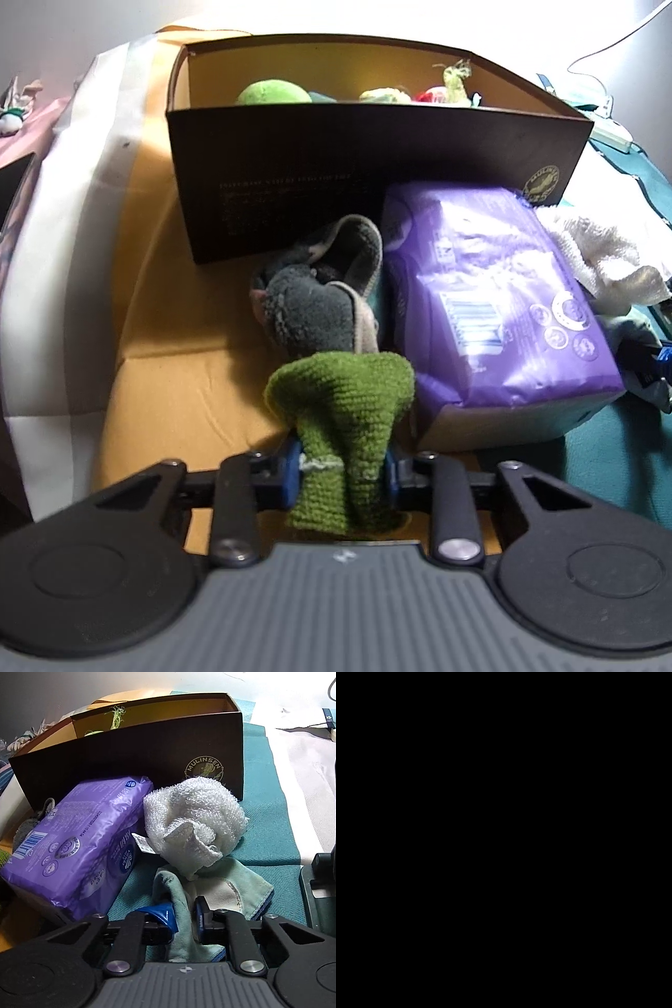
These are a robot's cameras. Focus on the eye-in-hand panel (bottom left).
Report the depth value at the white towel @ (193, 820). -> roughly 16 centimetres
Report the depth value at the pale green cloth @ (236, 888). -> roughly 17 centimetres
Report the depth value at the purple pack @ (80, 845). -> roughly 16 centimetres
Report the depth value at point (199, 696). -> roughly 35 centimetres
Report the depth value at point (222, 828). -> roughly 16 centimetres
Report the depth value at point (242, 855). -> roughly 21 centimetres
